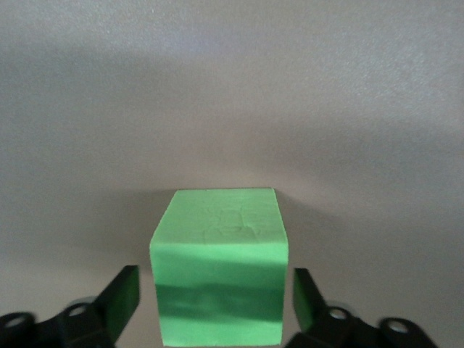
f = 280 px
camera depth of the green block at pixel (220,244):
118 millimetres
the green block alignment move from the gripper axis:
right 4 millimetres, up 38 millimetres
